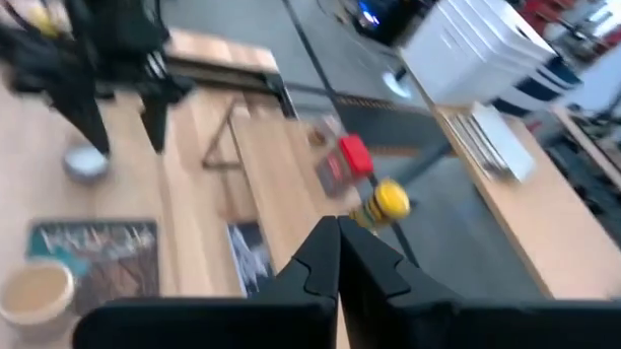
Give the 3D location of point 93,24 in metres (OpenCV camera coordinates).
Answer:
(-0.230, -0.159, 0.346)

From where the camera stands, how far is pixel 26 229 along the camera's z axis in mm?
425

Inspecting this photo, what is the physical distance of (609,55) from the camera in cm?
287.9

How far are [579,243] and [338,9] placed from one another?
111.30 inches

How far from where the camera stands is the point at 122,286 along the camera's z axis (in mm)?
441

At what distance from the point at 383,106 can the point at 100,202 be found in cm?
231.4

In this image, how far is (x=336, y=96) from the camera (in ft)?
7.597

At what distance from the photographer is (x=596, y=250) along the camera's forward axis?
118.6 centimetres

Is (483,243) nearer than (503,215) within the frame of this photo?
No

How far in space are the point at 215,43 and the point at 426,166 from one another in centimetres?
116.3

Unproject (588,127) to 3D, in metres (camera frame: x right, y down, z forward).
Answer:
(1.951, -0.332, 2.333)

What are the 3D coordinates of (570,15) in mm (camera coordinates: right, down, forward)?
(2728, -1664, 3475)

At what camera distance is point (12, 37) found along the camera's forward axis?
0.515 meters

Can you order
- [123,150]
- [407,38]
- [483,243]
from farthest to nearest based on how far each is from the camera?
[407,38], [483,243], [123,150]

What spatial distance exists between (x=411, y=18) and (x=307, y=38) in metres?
1.197

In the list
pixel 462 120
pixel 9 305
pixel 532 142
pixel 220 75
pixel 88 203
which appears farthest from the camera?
pixel 532 142

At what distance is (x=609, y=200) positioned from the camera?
95.00 inches

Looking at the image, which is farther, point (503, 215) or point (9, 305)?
point (503, 215)

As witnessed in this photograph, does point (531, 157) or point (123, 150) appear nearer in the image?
point (123, 150)

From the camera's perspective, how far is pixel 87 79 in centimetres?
32.6

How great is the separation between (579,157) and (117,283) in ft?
9.981

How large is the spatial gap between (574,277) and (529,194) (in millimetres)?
294

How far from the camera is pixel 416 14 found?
3128 millimetres
